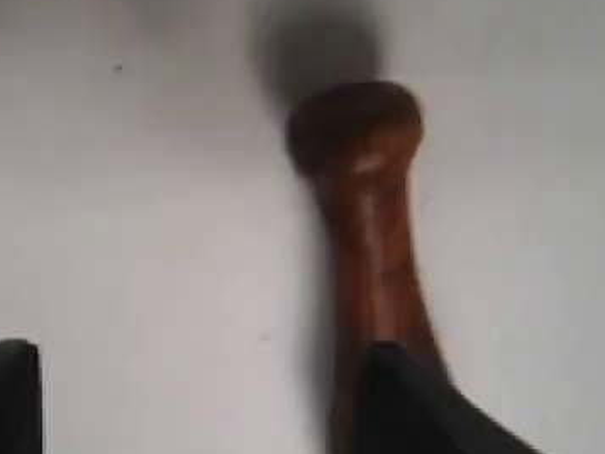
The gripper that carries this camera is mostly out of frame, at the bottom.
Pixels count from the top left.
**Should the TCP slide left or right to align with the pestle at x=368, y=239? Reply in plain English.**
It's right for the pestle at x=368, y=239.

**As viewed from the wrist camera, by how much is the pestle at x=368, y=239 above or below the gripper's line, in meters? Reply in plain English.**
Should be 0.014 m up.

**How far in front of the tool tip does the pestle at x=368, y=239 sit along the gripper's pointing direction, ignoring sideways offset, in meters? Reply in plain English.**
The pestle at x=368, y=239 is 0.045 m ahead.

